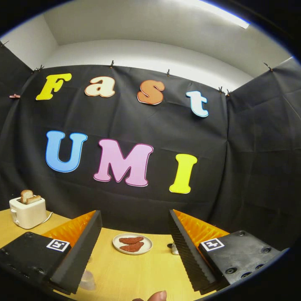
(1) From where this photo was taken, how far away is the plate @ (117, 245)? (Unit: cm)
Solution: ~47.7 cm.
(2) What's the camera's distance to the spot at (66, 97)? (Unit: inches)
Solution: ~32.2 in.
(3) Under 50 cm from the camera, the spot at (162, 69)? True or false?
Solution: False.
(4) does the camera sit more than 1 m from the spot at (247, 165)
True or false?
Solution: False.
